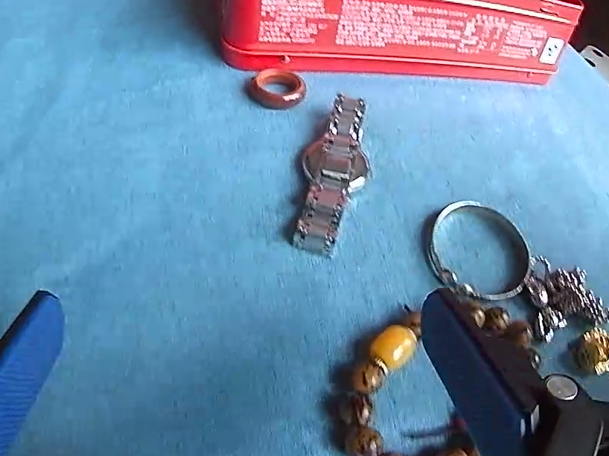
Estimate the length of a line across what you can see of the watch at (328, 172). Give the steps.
True size ≈ 3.0 cm
Edge pixels: (301, 159), (361, 188)
Apparent size = sqrt((361 - 301)^2 + (188 - 159)^2) = 67 px
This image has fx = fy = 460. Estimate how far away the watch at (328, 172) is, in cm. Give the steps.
Distance from the camera = focal length * true size / apparent size = 460 * 3.0 / 67 = 20.6 cm
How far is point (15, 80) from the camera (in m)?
0.241
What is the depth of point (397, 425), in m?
0.126
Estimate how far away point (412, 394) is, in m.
0.134
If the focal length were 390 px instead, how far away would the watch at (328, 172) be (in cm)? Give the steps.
Distance from the camera = focal length * true size / apparent size = 390 * 3.0 / 67 = 17.5 cm
